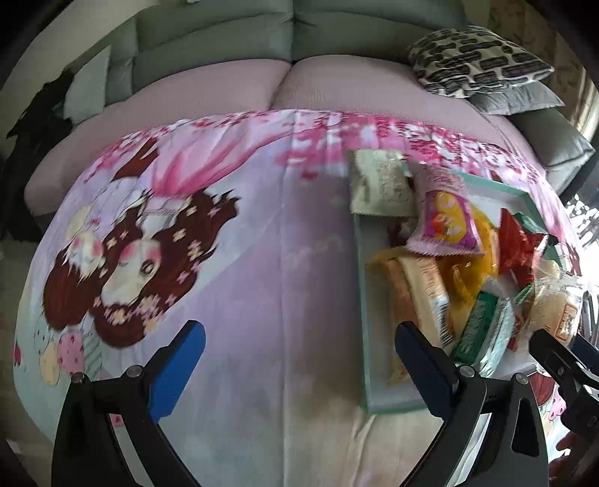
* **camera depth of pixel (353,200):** 0.18 metres
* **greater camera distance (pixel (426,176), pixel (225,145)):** Pixel (225,145)
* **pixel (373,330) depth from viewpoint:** 0.16 metres
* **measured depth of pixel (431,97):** 0.36 metres
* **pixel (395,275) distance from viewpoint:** 0.14 metres
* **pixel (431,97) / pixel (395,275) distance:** 0.50 metres
